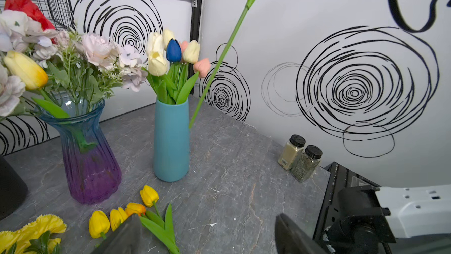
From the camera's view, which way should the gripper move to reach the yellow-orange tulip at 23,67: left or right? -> left
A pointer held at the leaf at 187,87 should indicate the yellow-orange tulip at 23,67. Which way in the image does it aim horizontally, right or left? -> left
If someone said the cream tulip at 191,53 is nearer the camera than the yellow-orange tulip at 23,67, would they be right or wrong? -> wrong
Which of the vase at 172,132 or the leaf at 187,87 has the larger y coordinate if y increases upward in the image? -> the leaf
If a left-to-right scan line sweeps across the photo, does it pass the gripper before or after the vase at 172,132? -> after
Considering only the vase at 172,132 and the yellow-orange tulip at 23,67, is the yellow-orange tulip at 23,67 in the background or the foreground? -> the foreground
